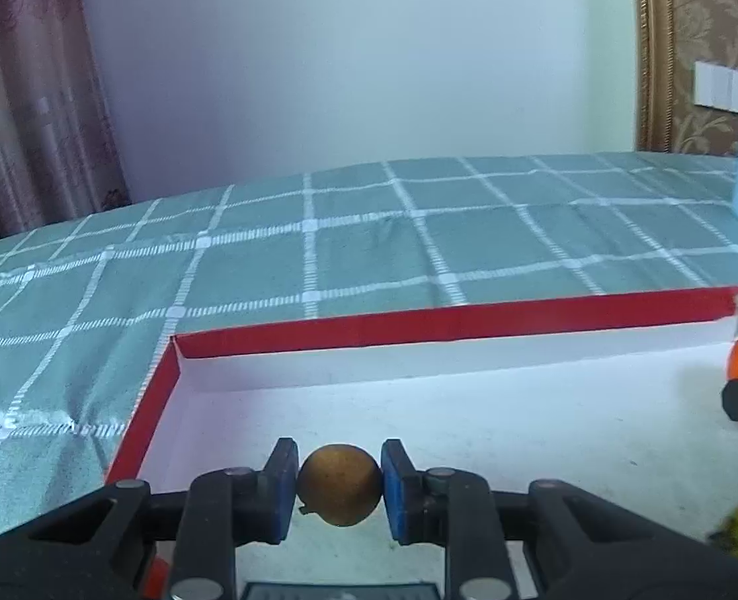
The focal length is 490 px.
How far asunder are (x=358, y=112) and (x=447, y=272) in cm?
80.0

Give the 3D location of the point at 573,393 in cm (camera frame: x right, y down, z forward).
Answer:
(9.7, 4.3, 21.5)

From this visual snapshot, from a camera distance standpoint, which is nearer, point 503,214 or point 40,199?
point 503,214

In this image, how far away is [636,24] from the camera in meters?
0.741

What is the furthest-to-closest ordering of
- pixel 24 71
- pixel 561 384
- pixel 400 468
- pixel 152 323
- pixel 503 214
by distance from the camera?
pixel 24 71 > pixel 503 214 > pixel 152 323 > pixel 561 384 > pixel 400 468

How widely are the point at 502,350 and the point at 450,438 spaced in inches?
2.13

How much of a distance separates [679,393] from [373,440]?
6.07 inches

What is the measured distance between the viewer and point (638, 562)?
5.9cm

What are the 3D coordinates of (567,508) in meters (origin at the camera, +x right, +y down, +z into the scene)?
(0.039, 0.039, 0.083)

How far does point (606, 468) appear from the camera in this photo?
177mm

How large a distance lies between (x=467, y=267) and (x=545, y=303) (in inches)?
4.43

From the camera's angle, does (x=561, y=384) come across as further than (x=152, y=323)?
No

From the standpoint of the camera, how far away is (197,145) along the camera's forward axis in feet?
3.613

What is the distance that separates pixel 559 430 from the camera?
0.197 meters

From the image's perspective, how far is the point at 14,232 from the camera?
79.2 cm

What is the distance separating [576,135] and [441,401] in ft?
3.139

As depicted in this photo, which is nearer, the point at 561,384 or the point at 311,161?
the point at 561,384

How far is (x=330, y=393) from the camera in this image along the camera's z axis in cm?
22.9

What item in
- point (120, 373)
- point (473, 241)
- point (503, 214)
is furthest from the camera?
point (503, 214)

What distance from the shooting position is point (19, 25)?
757 mm

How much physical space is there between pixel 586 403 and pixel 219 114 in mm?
1073

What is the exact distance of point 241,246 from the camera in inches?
15.32

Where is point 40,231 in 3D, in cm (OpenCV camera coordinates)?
(-41.5, -9.4, 52.0)
